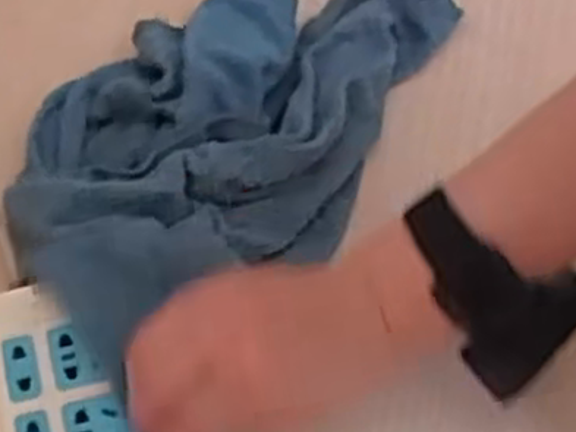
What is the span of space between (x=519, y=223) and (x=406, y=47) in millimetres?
195

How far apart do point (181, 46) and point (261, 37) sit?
5.0 cm

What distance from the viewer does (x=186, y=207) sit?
22.11 inches

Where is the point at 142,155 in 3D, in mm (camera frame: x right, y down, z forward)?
(-82, -34, 596)

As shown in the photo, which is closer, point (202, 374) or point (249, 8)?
point (202, 374)

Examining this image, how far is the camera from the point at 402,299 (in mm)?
521

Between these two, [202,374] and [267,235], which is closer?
[202,374]

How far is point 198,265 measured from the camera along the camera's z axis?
530mm

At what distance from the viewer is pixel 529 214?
1.505 feet

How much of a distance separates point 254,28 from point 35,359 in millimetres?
234

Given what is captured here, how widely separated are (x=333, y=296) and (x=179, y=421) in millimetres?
98

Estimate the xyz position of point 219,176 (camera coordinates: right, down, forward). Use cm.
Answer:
(-3.7, -2.1, 56.9)

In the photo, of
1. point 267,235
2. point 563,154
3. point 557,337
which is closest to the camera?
point 563,154

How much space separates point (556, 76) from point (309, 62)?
0.502 ft

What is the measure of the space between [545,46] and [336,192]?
174mm

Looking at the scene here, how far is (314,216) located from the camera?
58.3 centimetres

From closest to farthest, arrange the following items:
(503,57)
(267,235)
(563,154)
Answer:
1. (563,154)
2. (267,235)
3. (503,57)

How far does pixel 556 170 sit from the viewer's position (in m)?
0.45

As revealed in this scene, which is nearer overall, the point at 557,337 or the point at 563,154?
the point at 563,154

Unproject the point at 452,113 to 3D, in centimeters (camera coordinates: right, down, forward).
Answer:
(9.8, -6.2, 64.5)

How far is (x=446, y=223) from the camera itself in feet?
1.68

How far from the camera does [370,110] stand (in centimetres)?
60.2

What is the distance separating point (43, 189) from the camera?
0.56 metres
